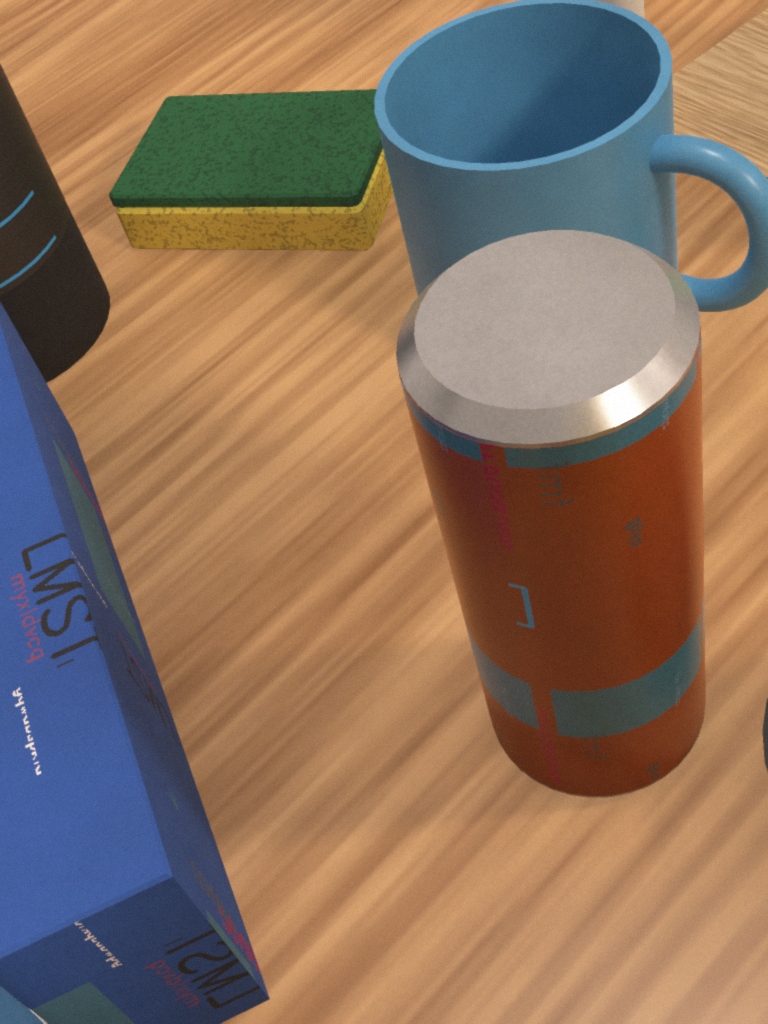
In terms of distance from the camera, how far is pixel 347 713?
0.33m

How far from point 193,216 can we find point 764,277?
21.0cm

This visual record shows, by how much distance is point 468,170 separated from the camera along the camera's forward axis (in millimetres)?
333

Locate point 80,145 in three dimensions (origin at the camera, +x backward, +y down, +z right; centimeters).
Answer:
(-53.8, -15.6, -12.9)

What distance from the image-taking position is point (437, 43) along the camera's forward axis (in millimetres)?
380

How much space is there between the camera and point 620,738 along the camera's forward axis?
0.28 meters

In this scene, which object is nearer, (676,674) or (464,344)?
(464,344)

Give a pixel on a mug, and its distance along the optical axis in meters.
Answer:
[546,107], 0.405 meters

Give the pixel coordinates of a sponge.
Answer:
(257, 173)

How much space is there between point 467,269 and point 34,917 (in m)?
0.14

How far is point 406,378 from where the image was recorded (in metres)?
0.22

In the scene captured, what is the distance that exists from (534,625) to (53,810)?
0.10m

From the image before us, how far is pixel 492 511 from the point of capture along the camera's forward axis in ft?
0.73

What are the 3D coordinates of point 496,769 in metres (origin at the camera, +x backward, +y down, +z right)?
(-0.315, 0.064, 0.028)

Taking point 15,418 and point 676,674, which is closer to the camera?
point 676,674

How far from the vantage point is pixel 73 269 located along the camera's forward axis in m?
0.43

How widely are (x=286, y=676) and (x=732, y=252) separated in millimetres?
205

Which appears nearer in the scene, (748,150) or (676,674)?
(676,674)

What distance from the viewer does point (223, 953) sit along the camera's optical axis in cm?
26.5
